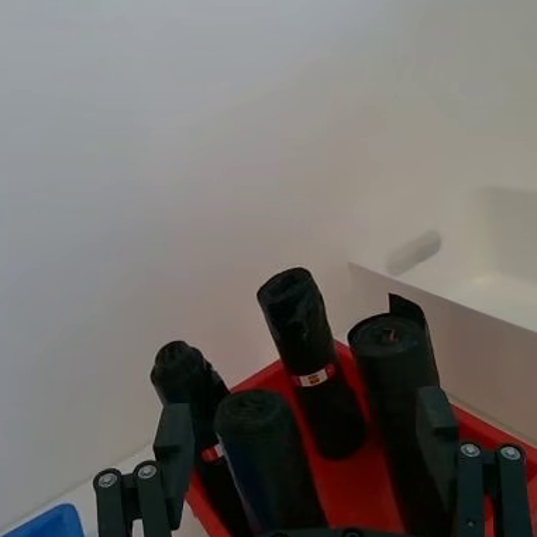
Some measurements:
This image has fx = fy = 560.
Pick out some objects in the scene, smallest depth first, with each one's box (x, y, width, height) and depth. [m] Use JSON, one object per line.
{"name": "black plastic bag roll", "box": [214, 390, 113, 144], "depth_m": 0.271}
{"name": "black plastic bag roll", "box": [257, 268, 108, 191], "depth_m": 0.391}

